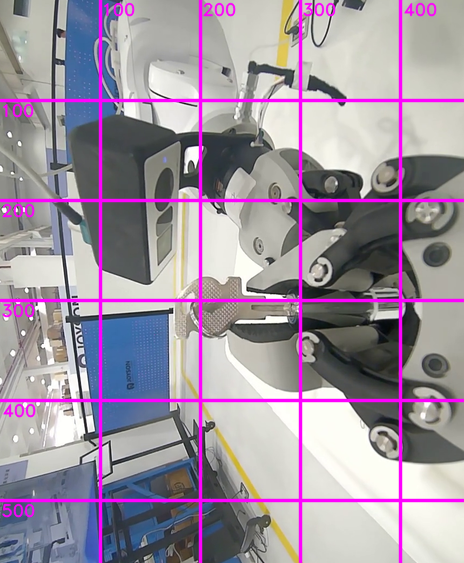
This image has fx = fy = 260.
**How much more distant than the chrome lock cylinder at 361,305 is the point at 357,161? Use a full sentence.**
Behind the chrome lock cylinder at 361,305, at a greater camera distance, sits the point at 357,161, by 21 cm.

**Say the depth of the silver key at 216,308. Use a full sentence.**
Seen from the camera, the silver key at 216,308 lies at a depth of 12 cm.

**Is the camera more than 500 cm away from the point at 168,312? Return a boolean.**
false

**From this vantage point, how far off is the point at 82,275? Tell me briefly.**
The scene depth at the point at 82,275 is 262 cm.

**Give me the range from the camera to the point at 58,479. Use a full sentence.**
The image puts the point at 58,479 at a depth of 191 cm.

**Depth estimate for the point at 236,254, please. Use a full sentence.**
The camera is separated from the point at 236,254 by 189 cm.

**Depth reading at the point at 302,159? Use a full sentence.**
The camera sees the point at 302,159 at a depth of 17 cm.

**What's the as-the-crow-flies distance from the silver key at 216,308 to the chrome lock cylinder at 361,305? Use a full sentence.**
Between the silver key at 216,308 and the chrome lock cylinder at 361,305, the distance is 7 cm.

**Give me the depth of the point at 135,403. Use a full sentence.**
Looking through the camera, the point at 135,403 is about 314 cm away.

